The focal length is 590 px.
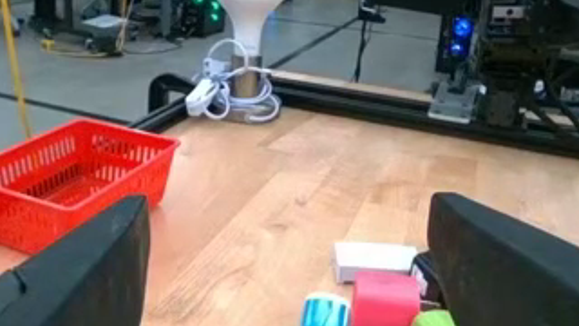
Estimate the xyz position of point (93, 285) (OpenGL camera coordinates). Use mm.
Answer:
(-26, -16, -75)

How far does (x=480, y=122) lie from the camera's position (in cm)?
74.5

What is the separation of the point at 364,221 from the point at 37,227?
0.272m

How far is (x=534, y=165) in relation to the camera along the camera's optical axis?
68.6 cm

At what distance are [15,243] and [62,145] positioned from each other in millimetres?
112

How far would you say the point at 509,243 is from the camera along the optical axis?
0.281 ft

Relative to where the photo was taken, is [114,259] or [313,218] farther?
[313,218]

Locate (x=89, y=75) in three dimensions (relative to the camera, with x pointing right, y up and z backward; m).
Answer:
(-1.318, 0.574, -3.712)

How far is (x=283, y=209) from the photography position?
534 mm

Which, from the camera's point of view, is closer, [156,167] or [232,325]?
[232,325]

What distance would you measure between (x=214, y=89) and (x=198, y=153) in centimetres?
12.3

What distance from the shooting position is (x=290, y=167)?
2.040 feet

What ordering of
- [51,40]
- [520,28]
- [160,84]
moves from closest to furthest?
[520,28]
[160,84]
[51,40]

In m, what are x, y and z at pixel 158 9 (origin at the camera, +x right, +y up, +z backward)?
(-1.110, 1.285, -4.767)

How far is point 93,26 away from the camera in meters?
4.226

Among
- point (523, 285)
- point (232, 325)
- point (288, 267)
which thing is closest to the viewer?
point (523, 285)

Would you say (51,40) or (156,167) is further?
(51,40)

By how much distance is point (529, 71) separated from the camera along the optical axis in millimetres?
709

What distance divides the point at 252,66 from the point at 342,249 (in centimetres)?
35.0

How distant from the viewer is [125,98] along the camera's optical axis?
3.311 metres

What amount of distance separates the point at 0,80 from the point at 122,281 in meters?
3.810

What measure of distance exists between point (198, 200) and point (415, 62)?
357.9 centimetres

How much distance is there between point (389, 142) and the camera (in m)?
0.715
